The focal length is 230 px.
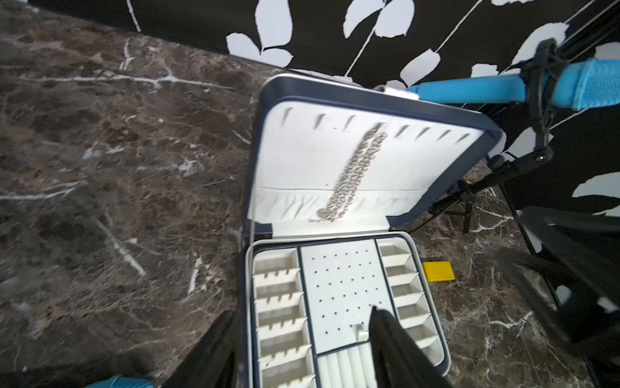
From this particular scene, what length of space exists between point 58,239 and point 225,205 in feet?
0.58

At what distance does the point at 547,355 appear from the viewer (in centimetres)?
42.7

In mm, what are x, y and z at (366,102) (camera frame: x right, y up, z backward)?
(43, 66, -176)

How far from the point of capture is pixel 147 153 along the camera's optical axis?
0.32 meters

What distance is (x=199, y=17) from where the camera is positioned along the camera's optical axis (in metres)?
0.41

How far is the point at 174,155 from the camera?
1.089 feet

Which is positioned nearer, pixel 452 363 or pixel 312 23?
pixel 452 363

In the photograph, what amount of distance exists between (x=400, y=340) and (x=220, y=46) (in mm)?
547

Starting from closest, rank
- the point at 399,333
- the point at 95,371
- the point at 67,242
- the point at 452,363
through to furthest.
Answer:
the point at 399,333
the point at 95,371
the point at 67,242
the point at 452,363

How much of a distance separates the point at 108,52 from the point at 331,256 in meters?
0.46

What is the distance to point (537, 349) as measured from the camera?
0.42 m

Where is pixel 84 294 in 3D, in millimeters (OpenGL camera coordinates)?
(-237, -99, -240)

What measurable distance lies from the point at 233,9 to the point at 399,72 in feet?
1.27

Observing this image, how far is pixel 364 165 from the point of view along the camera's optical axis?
9.03 inches

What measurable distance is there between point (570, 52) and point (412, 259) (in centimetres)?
65.2

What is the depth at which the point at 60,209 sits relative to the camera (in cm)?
26.0

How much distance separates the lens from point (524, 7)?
46.4 cm

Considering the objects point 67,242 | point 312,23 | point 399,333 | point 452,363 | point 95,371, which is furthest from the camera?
point 312,23

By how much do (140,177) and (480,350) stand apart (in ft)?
1.86

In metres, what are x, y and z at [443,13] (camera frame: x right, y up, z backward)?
(0.264, 0.333, -0.454)

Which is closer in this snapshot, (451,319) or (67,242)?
(67,242)

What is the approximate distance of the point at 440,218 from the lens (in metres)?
0.47

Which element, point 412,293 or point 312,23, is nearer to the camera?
point 412,293
